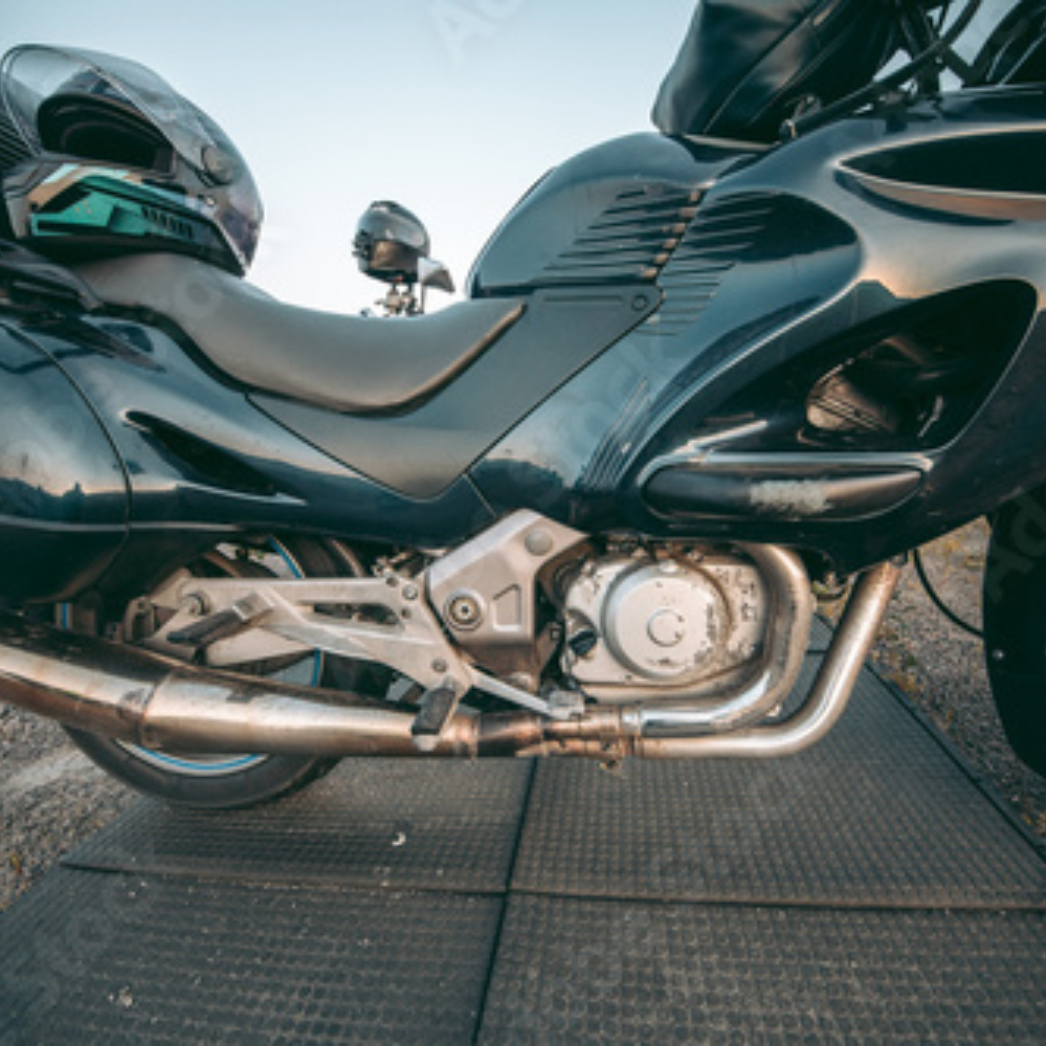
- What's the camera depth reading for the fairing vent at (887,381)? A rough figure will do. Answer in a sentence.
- From where the picture was taken, the fairing vent at (887,381) is about 0.99 metres away.
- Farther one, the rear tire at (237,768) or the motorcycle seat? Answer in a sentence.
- Of the rear tire at (237,768) and the motorcycle seat, the more distant from the viewpoint is the rear tire.
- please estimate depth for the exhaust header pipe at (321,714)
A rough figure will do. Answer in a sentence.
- From where the picture was taken, the exhaust header pipe at (321,714) is about 0.97 metres away.
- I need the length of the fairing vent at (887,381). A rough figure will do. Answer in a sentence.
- In the real world, the longest dimension of the fairing vent at (887,381) is about 0.44 metres.
